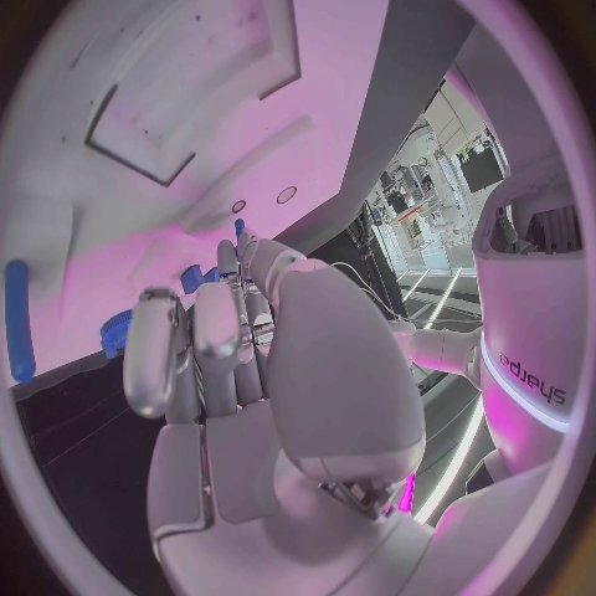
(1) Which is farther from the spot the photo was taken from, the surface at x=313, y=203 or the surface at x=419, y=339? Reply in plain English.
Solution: The surface at x=419, y=339 is further.
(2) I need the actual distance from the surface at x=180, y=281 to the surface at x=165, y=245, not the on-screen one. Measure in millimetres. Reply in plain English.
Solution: approx 62 mm
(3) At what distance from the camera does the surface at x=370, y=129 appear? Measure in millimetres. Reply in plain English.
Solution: Estimated at 125 mm.
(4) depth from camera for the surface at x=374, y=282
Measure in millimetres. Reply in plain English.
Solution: Maybe 665 mm.
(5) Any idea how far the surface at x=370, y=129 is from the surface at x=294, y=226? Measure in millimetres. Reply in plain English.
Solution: Best guess: 168 mm.
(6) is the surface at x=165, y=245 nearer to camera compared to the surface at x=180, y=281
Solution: yes
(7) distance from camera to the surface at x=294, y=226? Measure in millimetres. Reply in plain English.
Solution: 271 mm from the camera.
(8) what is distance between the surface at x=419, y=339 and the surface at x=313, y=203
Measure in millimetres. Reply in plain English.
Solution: ~393 mm
